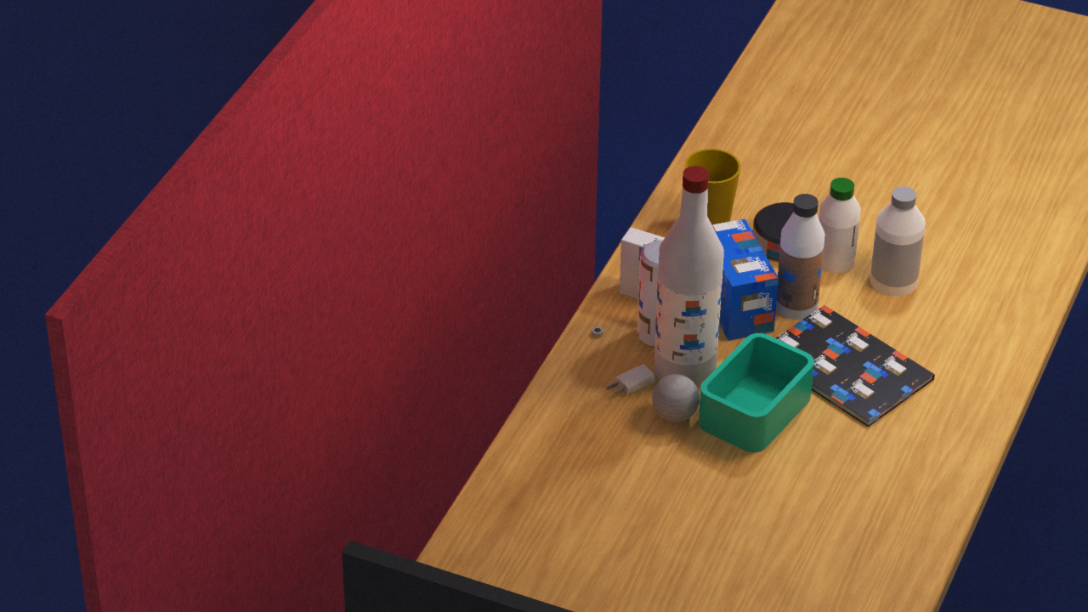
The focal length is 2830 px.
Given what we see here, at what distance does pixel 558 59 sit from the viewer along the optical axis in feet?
13.93

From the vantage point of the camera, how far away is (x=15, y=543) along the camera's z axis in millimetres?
4436

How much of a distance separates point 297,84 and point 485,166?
746mm

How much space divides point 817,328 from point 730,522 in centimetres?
35.0

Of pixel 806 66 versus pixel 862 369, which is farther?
pixel 806 66

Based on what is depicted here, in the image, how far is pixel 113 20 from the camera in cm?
551.0

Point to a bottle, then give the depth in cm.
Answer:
(689, 287), 331.0 cm

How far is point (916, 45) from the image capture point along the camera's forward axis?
3960mm

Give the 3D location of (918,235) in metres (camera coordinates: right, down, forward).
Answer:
(0.462, -0.087, 3.496)

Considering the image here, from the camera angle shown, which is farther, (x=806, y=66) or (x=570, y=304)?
(x=570, y=304)

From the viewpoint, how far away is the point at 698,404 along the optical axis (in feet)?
11.01

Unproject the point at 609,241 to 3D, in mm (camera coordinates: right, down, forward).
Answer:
(117, -114, 5013)

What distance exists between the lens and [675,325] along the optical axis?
3.35m

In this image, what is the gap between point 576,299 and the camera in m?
4.67

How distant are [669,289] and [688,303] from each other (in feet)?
0.09

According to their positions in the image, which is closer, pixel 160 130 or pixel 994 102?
pixel 994 102

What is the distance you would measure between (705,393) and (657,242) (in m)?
0.21

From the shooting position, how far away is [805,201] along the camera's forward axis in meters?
3.43
